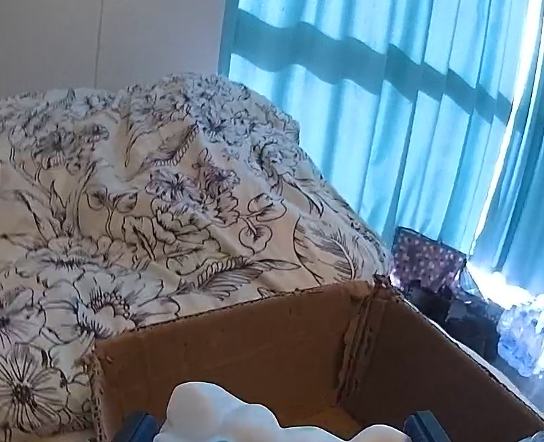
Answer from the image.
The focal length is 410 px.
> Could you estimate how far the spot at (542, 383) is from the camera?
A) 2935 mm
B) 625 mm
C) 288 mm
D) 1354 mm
D
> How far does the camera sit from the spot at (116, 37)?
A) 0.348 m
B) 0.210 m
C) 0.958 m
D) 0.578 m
C
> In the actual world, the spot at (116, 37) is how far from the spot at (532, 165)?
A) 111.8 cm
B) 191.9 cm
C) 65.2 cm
B
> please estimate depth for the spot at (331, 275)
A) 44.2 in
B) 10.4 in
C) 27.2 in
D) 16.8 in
D
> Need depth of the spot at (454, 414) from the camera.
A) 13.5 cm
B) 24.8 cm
B
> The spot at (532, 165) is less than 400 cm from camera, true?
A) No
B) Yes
B
